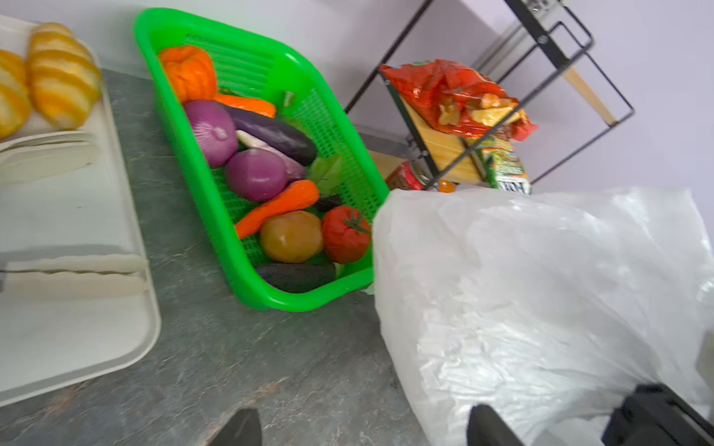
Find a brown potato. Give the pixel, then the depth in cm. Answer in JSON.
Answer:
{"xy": [290, 235], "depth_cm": 38.8}

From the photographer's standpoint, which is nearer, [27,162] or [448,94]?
[27,162]

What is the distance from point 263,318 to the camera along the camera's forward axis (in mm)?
374

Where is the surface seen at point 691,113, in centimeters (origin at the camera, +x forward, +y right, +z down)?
(55.5, 55.8, -16.9)

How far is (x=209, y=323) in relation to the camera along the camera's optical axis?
1.105ft

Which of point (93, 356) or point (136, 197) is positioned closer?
point (93, 356)

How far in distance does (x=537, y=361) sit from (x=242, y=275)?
8.92 inches

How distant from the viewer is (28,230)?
284 mm

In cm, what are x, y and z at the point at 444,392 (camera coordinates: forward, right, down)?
(17.4, 4.8, 8.6)

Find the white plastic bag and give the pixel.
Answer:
(543, 281)

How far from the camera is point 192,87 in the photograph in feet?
1.292

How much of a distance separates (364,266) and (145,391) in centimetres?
28.1

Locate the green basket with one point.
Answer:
[239,284]

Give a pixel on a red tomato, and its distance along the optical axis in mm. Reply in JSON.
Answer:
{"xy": [343, 241], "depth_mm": 436}

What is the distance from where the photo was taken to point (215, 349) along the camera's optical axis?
327 mm

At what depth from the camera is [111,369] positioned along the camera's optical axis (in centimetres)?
26.1

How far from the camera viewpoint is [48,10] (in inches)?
15.20

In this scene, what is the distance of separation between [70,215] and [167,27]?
0.225 meters

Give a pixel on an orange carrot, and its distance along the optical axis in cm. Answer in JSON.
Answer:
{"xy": [284, 200], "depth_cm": 42.3}

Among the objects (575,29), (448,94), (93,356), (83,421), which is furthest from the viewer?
(575,29)

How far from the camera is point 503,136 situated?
492 mm

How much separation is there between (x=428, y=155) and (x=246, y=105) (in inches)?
10.61
